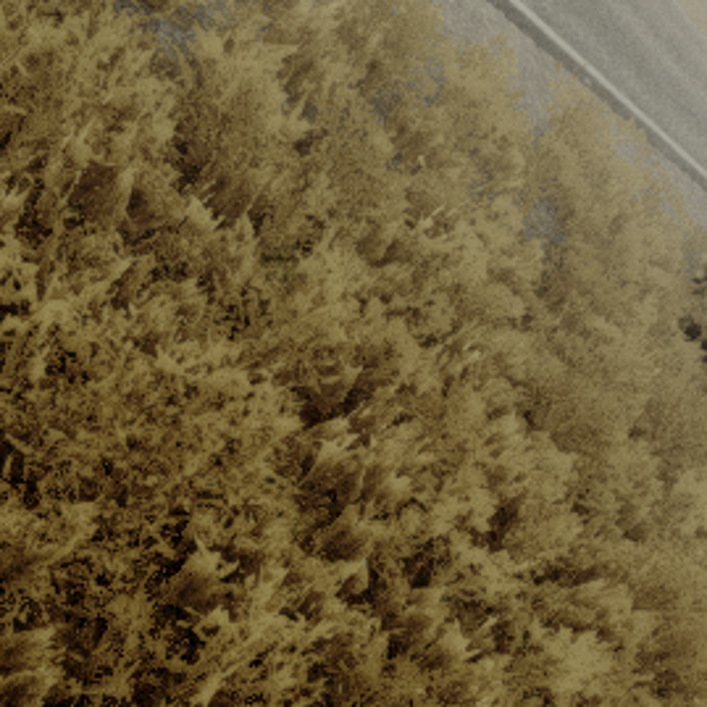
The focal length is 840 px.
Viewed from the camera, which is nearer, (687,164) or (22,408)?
(22,408)

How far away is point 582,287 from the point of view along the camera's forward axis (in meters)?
6.68

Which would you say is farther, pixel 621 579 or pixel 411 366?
pixel 621 579

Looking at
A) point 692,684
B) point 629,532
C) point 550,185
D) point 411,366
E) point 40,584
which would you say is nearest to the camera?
point 40,584

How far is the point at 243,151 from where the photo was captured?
15.1 feet

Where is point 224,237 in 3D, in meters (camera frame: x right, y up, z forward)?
(-0.63, 0.57, 4.63)

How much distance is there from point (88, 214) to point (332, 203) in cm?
141

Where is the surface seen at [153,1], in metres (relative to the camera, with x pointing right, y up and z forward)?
(-1.03, 1.88, 5.10)

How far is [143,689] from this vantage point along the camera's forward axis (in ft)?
10.1

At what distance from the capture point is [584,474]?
5.47m

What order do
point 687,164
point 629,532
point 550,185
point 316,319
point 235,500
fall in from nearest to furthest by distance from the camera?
point 235,500, point 316,319, point 629,532, point 550,185, point 687,164

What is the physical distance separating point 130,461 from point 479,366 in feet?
9.20

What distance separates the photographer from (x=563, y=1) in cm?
1089

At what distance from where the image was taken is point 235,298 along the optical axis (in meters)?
4.30

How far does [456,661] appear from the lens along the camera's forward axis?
12.6ft

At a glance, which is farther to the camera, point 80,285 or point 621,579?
point 621,579

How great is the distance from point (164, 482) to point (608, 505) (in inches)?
138

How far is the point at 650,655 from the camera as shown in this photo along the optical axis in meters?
4.82

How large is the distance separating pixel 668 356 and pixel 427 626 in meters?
4.48

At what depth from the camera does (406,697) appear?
308 centimetres

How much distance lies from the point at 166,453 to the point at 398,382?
4.84ft

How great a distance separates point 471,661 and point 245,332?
6.61ft

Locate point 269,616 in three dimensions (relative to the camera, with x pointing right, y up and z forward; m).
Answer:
(-0.26, -0.85, 2.71)
